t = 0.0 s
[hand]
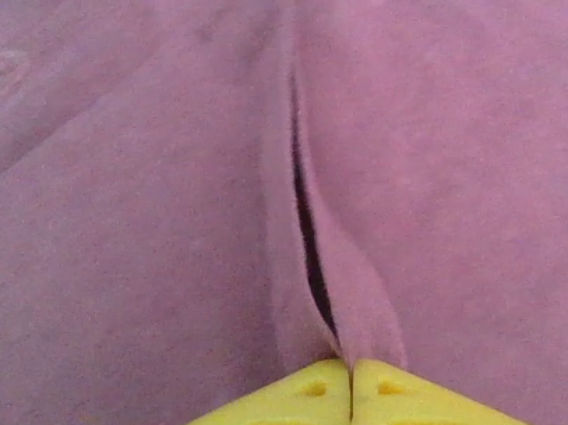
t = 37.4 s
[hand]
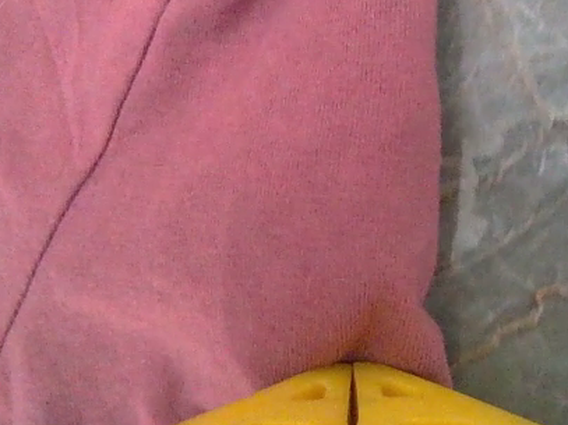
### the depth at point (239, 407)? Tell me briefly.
Depth: 0.076 meters.

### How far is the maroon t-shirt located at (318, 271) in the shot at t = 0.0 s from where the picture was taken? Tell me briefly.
It's about 0.124 meters away.

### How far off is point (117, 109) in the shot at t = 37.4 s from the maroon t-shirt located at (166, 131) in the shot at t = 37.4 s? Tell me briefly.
Close to 0.013 meters.

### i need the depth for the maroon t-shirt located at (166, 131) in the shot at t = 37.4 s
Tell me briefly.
Maybe 0.114 meters.

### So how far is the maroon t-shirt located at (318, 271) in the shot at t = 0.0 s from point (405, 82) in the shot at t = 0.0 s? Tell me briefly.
0.054 meters or so.

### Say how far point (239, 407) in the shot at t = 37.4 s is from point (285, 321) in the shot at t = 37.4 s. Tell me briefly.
Somewhere around 0.022 meters.

